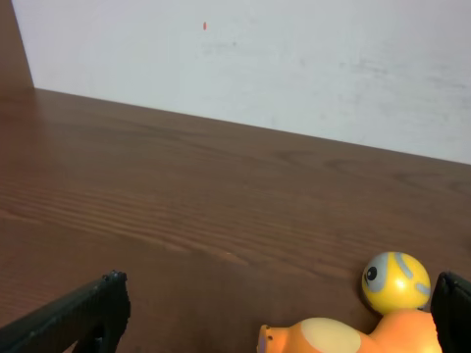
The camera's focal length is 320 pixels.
**Cropping in from just one edge, from which edge, bottom or top, would the ball survive longer than the orange toy?
A) bottom B) top**
A

**If the gripper ignored the item closer to the image's bottom edge, which of the ball or the orange toy would it pick?
A) the orange toy B) the ball**
B

